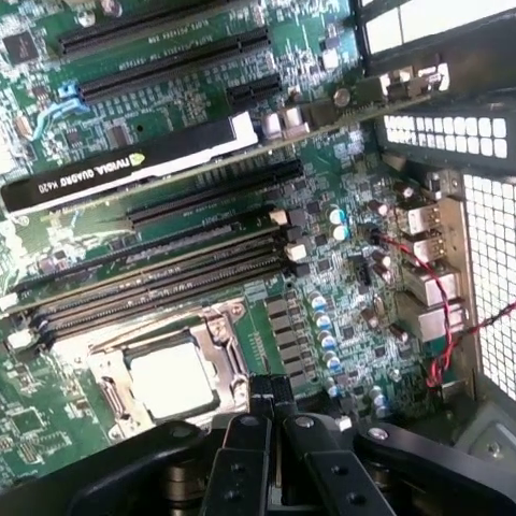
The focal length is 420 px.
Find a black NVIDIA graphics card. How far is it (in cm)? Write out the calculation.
Position in the image: (129, 172)
Endpoints: (5, 202), (253, 128)
Size in pixels = sqrt((253 - 5)^2 + (202 - 128)^2) = 259 px
True size ≈ 8.9 cm
Depth = focal length * true size / size in pixels = 420 * 8.9 / 259 = 14.4 cm
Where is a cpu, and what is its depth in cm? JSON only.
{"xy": [174, 382], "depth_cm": 24.3}
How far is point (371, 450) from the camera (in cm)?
9.6
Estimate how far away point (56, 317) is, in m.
0.227
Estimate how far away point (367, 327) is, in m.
0.254
